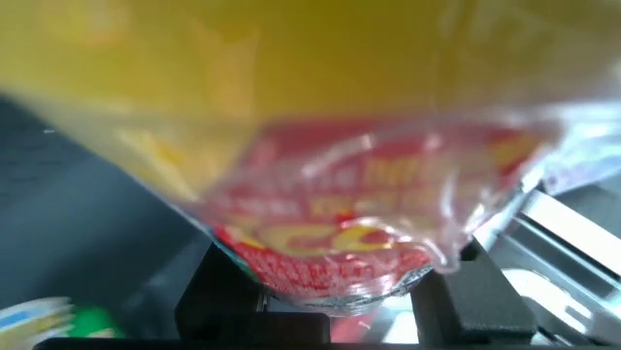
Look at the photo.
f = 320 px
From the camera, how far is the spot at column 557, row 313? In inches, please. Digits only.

15.1

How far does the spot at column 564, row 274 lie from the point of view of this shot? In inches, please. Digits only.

15.5

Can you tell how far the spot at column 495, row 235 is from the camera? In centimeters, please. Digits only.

43.5

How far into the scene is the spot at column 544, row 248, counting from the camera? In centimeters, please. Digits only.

40.9

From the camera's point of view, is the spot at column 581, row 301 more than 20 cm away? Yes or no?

Yes

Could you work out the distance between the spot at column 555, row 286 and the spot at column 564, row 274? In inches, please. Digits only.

0.7

